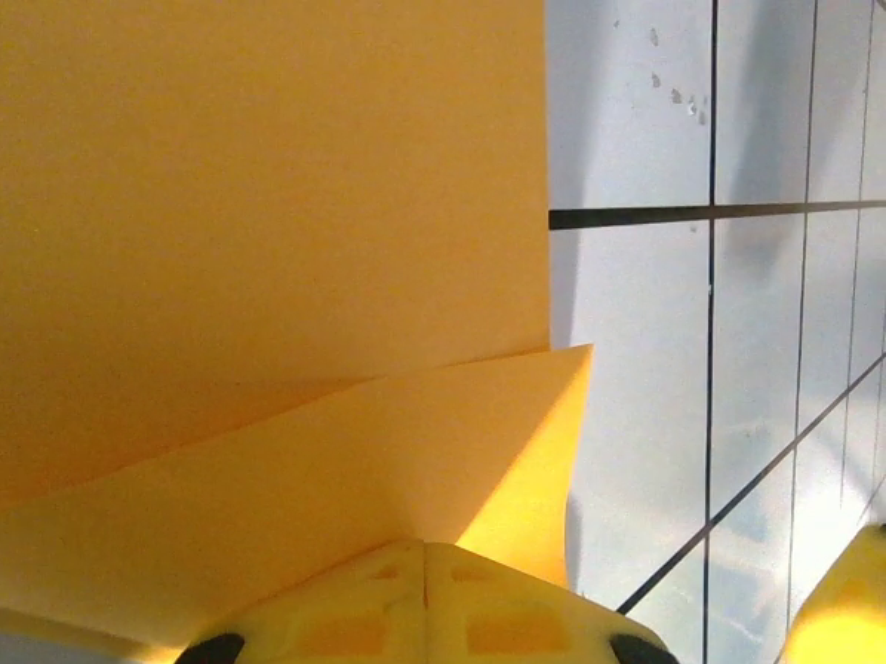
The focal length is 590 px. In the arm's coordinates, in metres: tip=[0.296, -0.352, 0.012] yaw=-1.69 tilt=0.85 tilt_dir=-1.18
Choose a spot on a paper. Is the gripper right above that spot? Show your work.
Paper: pixel (234, 223)
Where the gripper would land: (409, 568)
Gap right in the picture: about -0.029 m
Gap up in the picture: about 0.053 m
Picture right, in the arm's axes = (cos(yaw), sin(yaw)) = (cos(-1.69), sin(-1.69)) = (-0.119, -0.993)
Picture up, in the arm's axes = (-sin(yaw), cos(yaw)) = (0.993, -0.119)
Move = gap right * picture right + gap up * picture up = -0.029 * (-0.119, -0.993) + 0.053 * (0.993, -0.119) = (0.056, 0.022) m
New position = tip + move = (0.296, -0.352) + (0.056, 0.022) = (0.352, -0.330) m
Distance to move = sqrt(0.056^2 + 0.022^2) = 0.060 m
Lined up (within 0.02 m)? 0.060 >= 0.02, so no
